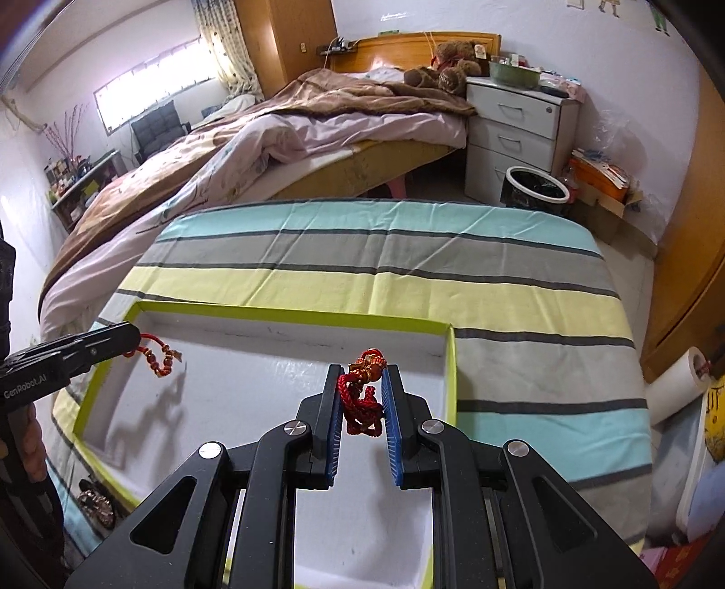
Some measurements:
As seen in the photo, which lies farther from the camera: point (428, 105) or the brown bead at (372, 371)? point (428, 105)
Which has the lower depth value, the shallow green-rimmed box at (290, 313) or the striped cloth at (408, 272)? the shallow green-rimmed box
From where this photo was taken, how far away is point (287, 187)? roughly 27.7 inches
the depth at point (487, 277)? roughly 8.1 inches
For point (302, 463) and point (568, 322), which is farther from the camera? point (568, 322)
Estimate how far from the lens point (314, 443) is. roughly 2.8 inches
i need the depth for point (166, 209) roughly 20.0 inches
